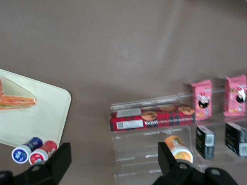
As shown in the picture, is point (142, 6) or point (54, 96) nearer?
point (142, 6)

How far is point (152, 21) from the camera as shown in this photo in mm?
484

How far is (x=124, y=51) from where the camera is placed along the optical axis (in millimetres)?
500

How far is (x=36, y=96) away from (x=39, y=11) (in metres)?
0.288

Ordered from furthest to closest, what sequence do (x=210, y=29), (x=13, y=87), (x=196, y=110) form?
(x=13, y=87)
(x=210, y=29)
(x=196, y=110)

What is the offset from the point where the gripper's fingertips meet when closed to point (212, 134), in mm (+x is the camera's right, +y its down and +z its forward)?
(234, 55, 224)

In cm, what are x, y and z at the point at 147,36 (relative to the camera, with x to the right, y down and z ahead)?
(7.5, -18.7, 49.1)

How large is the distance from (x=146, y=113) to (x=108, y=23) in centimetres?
31.9

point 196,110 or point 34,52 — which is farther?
point 34,52

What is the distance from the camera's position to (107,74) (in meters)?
0.512

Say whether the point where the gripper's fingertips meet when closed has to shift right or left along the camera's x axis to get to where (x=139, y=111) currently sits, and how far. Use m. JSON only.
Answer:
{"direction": "right", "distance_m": 0.055}

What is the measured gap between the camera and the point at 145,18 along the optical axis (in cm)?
48.3

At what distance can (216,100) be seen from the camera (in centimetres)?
51.0

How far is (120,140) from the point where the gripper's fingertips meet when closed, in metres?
0.405

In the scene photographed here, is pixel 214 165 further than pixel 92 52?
Yes

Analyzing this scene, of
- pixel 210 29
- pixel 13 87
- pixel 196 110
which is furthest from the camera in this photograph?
pixel 13 87

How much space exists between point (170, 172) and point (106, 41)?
1.548 feet

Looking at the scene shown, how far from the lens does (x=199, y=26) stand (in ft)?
1.580

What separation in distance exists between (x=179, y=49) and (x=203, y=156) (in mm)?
331

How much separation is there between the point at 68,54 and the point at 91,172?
0.446 m

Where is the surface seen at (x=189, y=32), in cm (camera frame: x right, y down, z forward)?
(21.2, -19.9, 48.5)

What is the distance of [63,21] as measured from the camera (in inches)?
19.41

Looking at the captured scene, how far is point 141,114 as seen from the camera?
1.392ft

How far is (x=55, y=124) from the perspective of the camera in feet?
1.767

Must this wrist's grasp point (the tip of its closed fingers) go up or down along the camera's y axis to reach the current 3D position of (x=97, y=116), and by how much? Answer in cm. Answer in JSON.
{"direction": "down", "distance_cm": 3.3}

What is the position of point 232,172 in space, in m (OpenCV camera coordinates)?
(0.401, 0.297, 0.548)

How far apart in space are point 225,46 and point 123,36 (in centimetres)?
34.1
